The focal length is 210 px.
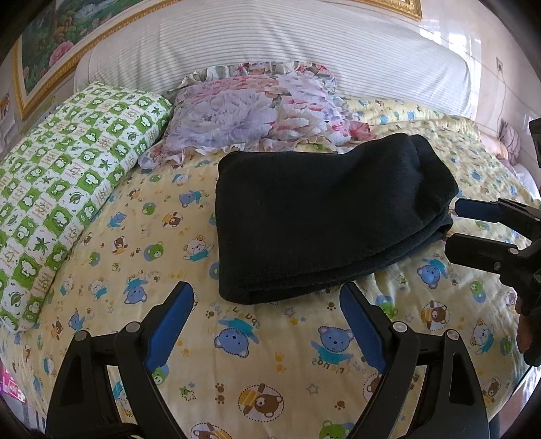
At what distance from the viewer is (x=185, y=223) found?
0.808 feet

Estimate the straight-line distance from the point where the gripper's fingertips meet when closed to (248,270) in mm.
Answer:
13

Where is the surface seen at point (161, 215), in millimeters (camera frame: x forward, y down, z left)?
(259, -15, 142)

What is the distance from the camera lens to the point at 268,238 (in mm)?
149

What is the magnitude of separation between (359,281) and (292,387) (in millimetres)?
112

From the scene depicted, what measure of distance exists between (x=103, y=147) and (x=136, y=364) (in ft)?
1.360

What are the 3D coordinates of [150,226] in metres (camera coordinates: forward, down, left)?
(0.248, -0.001, 0.154)

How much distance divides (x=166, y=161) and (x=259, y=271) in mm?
318

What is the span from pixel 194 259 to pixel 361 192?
175 mm

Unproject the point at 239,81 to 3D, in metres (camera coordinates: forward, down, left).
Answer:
(0.381, -0.324, 0.060)

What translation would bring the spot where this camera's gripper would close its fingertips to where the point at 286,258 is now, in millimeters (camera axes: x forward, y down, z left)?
(9, -13, -14)

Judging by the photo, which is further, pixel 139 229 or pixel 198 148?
pixel 198 148

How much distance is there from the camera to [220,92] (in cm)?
36.7

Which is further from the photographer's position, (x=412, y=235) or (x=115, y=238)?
(x=115, y=238)

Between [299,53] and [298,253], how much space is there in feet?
1.749

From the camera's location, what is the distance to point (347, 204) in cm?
16.2

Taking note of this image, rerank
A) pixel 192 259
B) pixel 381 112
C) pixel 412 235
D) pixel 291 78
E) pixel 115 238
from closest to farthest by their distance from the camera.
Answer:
pixel 412 235 < pixel 192 259 < pixel 115 238 < pixel 291 78 < pixel 381 112

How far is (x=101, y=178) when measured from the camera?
0.276m

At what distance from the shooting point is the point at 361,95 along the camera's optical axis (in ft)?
1.516

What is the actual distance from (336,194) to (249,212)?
0.076m

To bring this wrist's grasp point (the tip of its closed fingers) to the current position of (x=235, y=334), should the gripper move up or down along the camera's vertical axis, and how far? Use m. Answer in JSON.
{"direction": "down", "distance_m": 0.051}

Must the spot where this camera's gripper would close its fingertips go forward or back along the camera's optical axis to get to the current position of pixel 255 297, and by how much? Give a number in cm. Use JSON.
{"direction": "forward", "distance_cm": 2.8}

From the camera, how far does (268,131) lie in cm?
35.0

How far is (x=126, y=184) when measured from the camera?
0.335 metres

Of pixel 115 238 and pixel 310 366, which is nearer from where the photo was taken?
pixel 310 366

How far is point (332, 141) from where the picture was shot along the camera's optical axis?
0.352m

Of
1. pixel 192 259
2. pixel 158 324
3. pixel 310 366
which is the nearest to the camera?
pixel 158 324
